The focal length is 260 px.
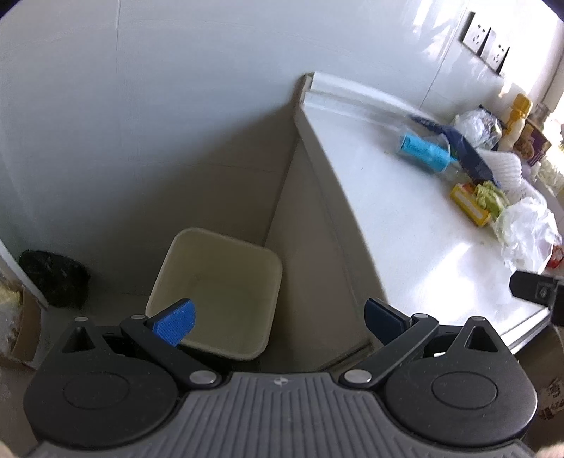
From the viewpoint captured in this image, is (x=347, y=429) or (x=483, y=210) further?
(x=483, y=210)

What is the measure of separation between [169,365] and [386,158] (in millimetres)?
352

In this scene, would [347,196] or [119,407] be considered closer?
[119,407]

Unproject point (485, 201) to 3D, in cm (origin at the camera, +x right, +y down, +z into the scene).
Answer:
(28.0, -4.9, 27.4)

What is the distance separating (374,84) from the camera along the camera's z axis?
1.337ft

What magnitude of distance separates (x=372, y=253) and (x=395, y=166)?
179 mm

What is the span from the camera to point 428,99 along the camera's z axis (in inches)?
16.99

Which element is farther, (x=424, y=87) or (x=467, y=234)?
(x=424, y=87)

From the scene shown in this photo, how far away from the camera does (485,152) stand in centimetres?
33.7

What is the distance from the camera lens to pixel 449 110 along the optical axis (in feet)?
1.48

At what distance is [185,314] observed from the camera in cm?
11.3

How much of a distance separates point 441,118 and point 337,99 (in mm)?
274

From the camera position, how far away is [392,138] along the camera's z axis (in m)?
0.39

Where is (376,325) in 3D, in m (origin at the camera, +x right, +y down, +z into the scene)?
(0.046, 0.043, 0.116)

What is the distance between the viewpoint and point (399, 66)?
0.38 m

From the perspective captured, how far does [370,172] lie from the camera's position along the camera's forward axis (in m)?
0.29

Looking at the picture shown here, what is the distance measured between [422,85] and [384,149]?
0.768ft

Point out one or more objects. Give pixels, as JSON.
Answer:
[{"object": "cream bin", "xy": [219, 285]}]
